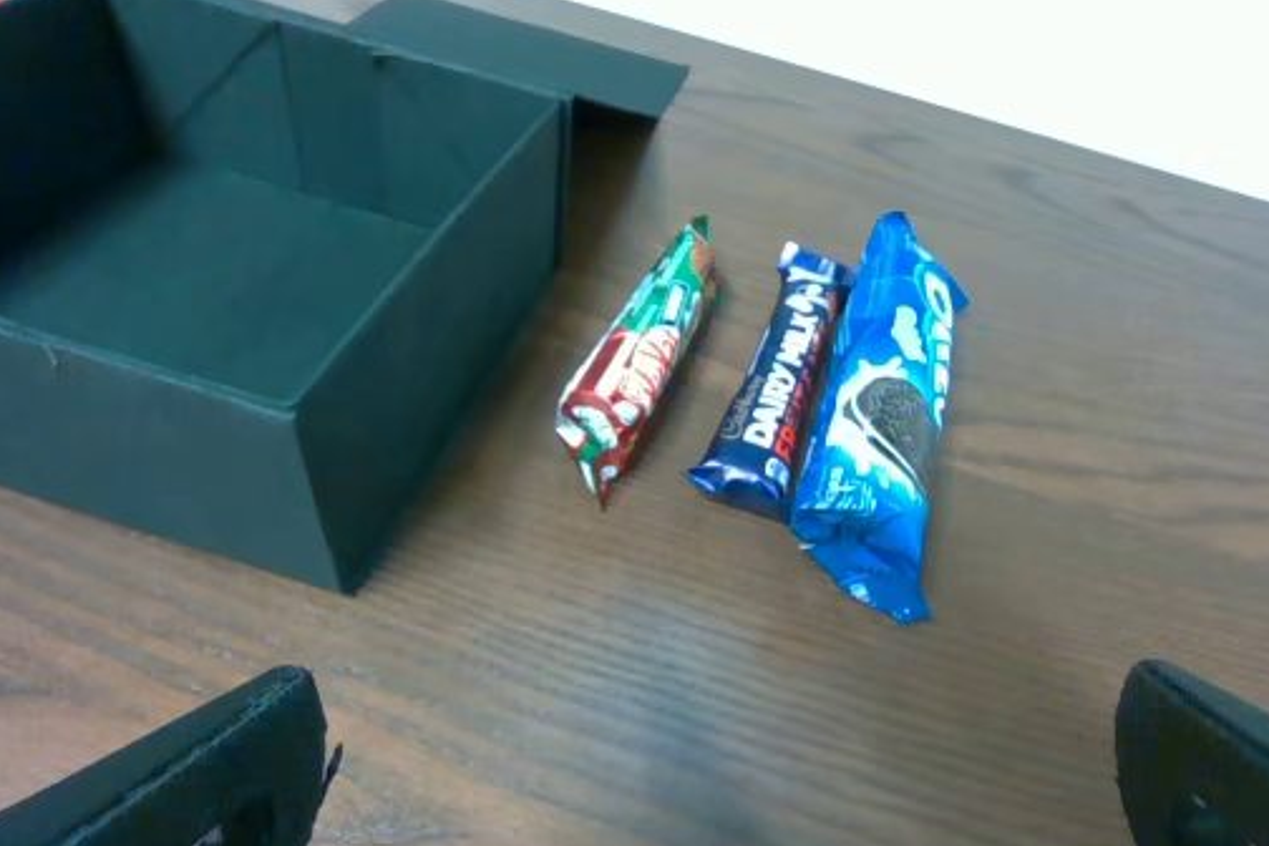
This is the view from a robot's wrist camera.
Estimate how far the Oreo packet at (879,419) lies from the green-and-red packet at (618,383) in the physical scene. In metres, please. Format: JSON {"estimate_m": 0.090}
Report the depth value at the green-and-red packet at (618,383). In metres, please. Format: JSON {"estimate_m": 0.284}
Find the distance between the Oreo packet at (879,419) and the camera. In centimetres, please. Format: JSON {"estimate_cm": 27.1}
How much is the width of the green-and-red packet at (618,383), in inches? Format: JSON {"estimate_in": 1.1}
